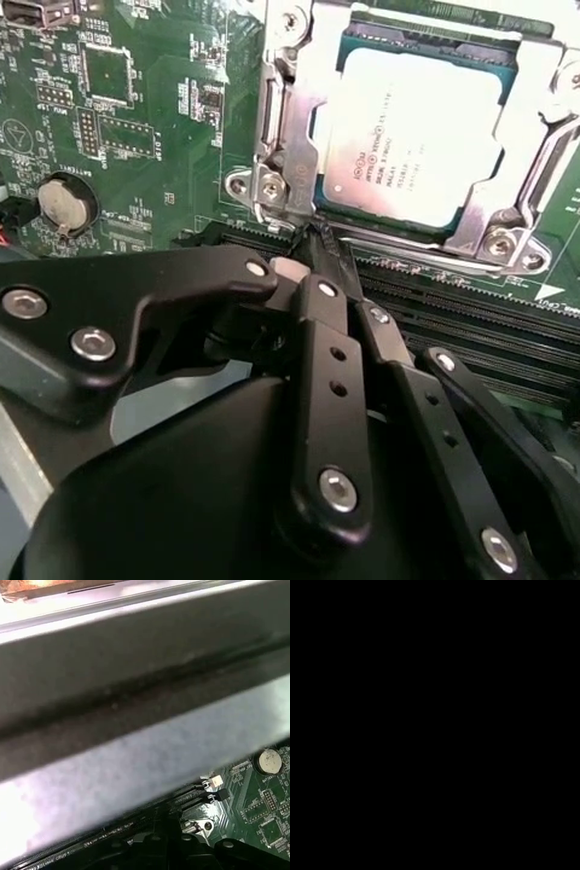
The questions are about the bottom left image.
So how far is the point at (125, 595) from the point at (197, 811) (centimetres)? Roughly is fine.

20 cm

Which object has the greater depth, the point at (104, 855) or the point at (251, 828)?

The point at (251, 828)

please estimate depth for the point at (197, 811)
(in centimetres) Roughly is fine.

17 cm

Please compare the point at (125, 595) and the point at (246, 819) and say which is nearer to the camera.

The point at (246, 819)

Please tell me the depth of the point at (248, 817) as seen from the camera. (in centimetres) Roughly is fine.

18 cm

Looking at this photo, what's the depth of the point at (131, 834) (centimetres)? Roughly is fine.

16 cm

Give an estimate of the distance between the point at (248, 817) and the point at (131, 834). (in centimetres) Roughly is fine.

9 cm

